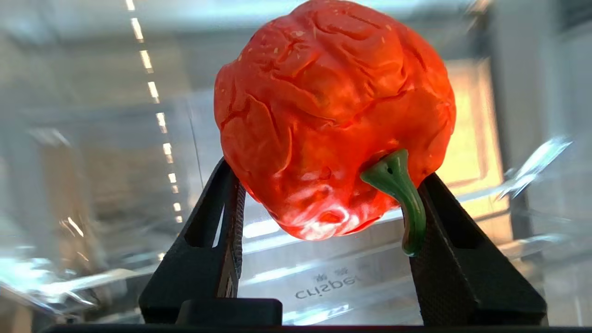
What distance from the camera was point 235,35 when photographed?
0.977 ft

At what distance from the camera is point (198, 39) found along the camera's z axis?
28.7 cm
